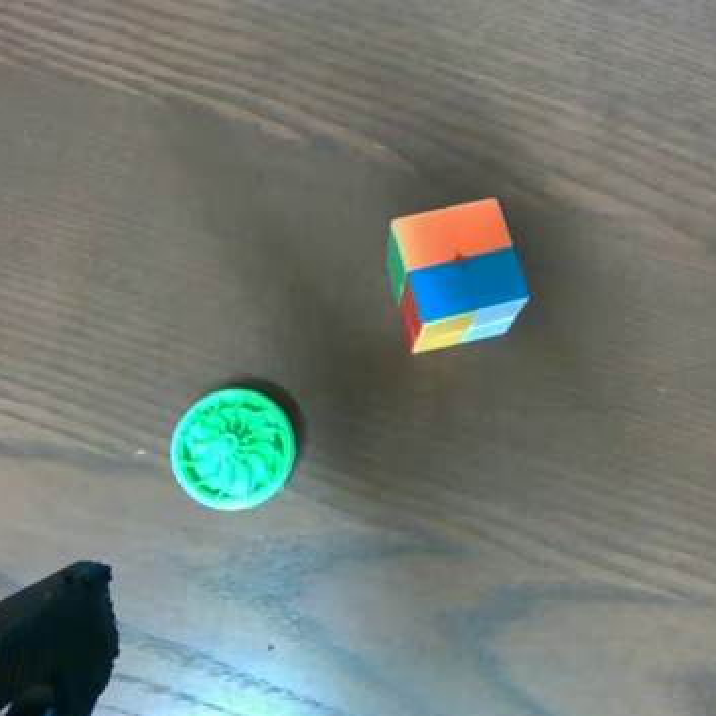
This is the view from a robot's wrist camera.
Tallying items from right to left across the image, does the multicoloured cube at x=461, y=291 get tallied before the green round toy?
Answer: yes
If the wrist camera were aimed at the multicoloured cube at x=461, y=291, which way should it pan to aim at the green round toy, right or left?
Answer: left
